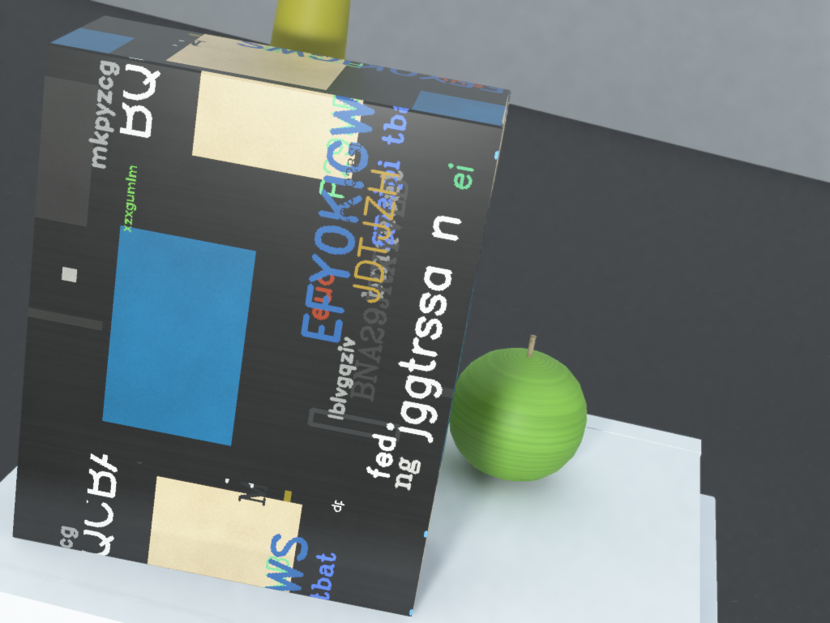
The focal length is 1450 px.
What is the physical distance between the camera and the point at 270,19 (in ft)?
14.51

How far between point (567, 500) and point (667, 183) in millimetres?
3057

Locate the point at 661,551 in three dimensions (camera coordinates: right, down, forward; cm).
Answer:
(10.7, 10.5, 63.5)

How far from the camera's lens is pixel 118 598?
1.753 ft

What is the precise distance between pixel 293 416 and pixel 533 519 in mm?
158

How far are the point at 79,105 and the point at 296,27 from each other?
4.56 inches

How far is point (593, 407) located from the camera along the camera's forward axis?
2266mm

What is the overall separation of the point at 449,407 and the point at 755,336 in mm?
2258

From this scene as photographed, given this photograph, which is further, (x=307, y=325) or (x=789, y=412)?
(x=789, y=412)

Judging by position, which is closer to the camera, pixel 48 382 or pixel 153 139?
pixel 153 139

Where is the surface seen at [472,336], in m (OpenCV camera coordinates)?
(0.098, 0.042, 2.465)

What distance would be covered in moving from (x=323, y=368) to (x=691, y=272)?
254.2 centimetres

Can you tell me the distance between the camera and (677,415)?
228.9cm

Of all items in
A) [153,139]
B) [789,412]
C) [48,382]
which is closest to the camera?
[153,139]

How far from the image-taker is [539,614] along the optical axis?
1.874 feet

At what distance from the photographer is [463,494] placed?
0.65m

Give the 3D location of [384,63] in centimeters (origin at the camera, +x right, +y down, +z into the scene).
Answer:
(-9.0, -73.7, 432.3)

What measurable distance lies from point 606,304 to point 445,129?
226.4 cm

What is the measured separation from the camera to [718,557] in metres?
1.88

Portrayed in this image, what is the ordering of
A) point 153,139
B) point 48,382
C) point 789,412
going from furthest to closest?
1. point 789,412
2. point 48,382
3. point 153,139

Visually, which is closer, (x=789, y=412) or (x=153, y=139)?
(x=153, y=139)

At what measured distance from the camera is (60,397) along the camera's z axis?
53.8cm

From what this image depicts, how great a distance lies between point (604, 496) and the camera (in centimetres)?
67.4
